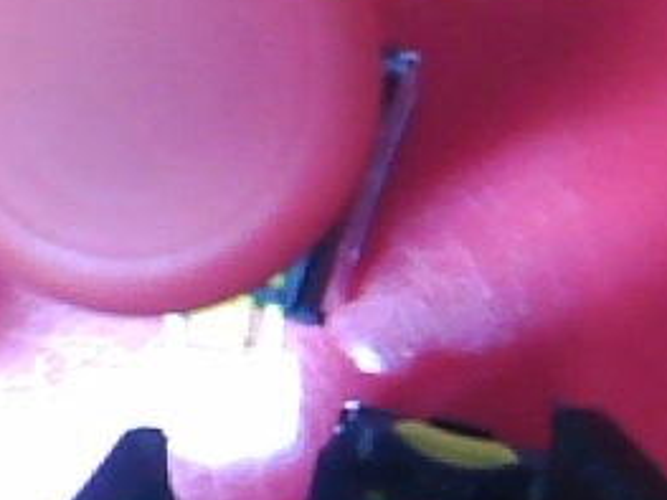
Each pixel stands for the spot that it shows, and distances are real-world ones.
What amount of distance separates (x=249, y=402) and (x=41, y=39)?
0.085m

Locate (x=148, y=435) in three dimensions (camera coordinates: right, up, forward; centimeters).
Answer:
(-1.7, -1.7, 11.6)

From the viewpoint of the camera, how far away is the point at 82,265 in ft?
0.326

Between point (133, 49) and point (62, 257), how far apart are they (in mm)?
17

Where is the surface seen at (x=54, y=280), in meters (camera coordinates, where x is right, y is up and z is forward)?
(-0.022, -0.002, 0.100)

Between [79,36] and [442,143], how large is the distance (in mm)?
81

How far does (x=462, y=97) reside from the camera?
0.171 m

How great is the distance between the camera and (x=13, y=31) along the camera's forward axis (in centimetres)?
9.9

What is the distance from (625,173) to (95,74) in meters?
0.092

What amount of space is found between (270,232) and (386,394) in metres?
0.078

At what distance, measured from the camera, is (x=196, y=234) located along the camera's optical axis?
9.8cm

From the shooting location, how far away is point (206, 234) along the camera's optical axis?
0.321 ft

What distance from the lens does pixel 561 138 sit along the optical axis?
17.0cm

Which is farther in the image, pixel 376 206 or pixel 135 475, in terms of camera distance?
pixel 376 206

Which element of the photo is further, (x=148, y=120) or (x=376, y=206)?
(x=376, y=206)

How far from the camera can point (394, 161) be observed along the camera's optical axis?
171 mm

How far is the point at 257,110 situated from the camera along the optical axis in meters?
0.097

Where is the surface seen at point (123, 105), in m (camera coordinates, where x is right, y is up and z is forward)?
(-0.017, 0.011, 0.098)

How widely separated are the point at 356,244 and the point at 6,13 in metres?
0.077

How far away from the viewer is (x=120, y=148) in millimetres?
98

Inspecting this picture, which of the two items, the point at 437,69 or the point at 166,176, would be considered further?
the point at 437,69
